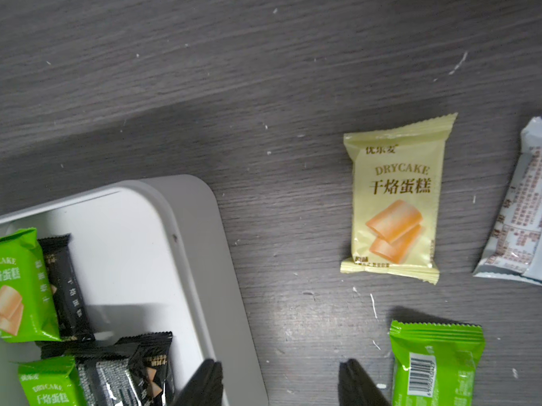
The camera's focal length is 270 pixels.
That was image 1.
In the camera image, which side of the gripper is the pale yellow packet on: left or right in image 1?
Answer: right
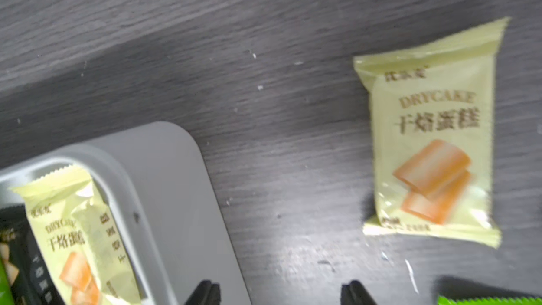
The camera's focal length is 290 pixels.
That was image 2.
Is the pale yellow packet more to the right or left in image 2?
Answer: right
